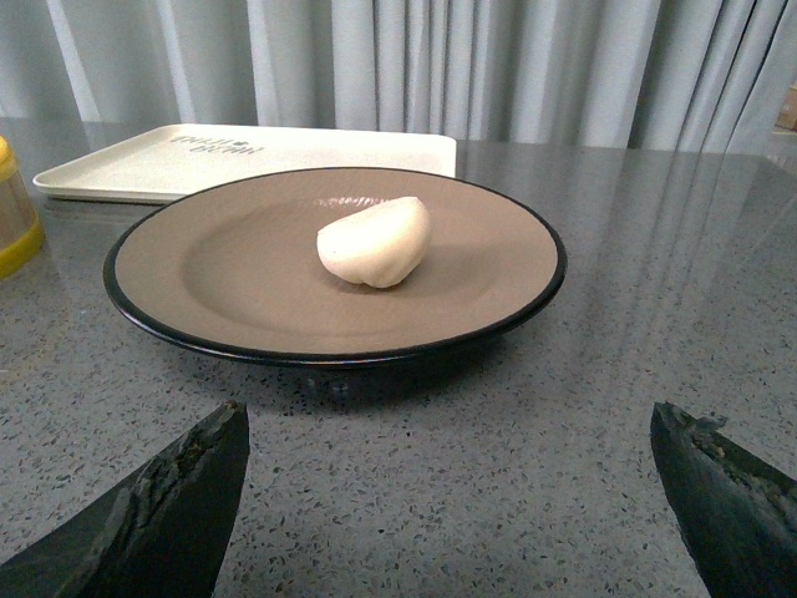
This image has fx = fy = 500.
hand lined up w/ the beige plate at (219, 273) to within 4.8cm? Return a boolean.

False

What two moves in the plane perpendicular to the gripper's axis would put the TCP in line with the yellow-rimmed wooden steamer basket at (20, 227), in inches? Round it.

Left 10in / down 2in.

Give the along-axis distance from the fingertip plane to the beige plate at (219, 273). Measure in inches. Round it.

Approx. 6in.

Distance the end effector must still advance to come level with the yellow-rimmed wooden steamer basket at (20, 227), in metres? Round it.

Approx. 0.23m.

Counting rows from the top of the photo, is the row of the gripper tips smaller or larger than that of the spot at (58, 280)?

Larger.

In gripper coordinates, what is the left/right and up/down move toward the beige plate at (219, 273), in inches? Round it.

Left 4in / down 2in.

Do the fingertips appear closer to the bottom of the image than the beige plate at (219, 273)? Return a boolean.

True.

